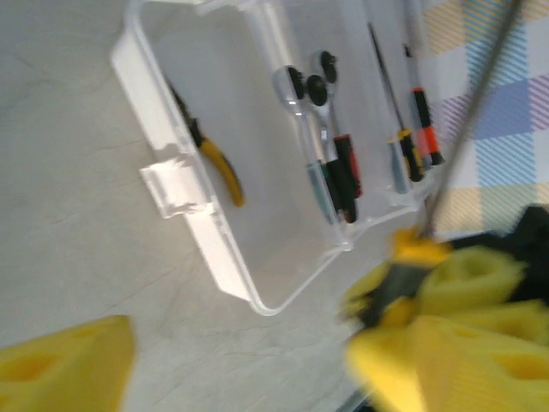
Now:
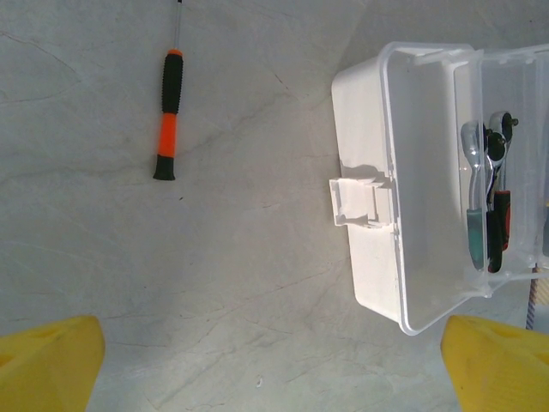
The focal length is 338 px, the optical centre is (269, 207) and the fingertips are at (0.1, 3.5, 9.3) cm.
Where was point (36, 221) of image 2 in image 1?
out of view
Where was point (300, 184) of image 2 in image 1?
[103, 183]
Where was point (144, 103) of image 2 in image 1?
out of view
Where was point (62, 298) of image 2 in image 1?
out of view
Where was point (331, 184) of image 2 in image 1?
[144, 173]
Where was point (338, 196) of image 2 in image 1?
[158, 185]
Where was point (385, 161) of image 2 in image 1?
[176, 136]
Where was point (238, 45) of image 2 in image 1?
out of view
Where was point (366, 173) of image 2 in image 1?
[171, 153]
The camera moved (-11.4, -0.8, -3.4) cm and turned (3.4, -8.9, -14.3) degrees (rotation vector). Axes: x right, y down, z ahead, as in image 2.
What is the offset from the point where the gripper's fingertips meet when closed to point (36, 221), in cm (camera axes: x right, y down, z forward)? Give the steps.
Same point in image 1: out of view, so can't triangulate
Estimated depth ~ 21.5 cm
Right of the camera ~ -15.0 cm
Down from the camera ~ 0.9 cm
Offset = (right, down, depth) - fingertips = (-15.0, 0.9, 21.5) - (0.1, 3.5, 9.3) = (-15.1, -2.6, 12.2) cm
Between the fingers? no
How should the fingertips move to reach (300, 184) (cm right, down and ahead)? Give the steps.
Same point in image 1: (103, 183)
Lens distortion: small
Corrected for the turn = (103, 183) rotated by (-3.4, 8.9, 14.3) degrees = (172, 172)
Shift in x = 172 - 300 = -128 px
Pixels from centre = 172 - 269 = -97 px
Depth = (focal length * move right - pixels from centre * move ahead) / shift = (338 * (-11.4) - (-97) * (-3.4)) / (-128) = (-3853.2 - 329.8) / (-128) = -4183 / (-128) = 32.7 cm
Right of the camera = (x - centre x) * depth / focal length = (300 - 269) * 32.7 / 338 = 3.0 cm
Down from the camera = (y - centre y) * depth / focal length = (184 - 207) * 32.7 / 338 = -2.2 cm
Offset = (right, down, depth) - fingertips = (3.0, -2.2, 32.7) - (0.1, 3.5, 9.3) = (2.9, -5.7, 23.4) cm
Between the fingers? no
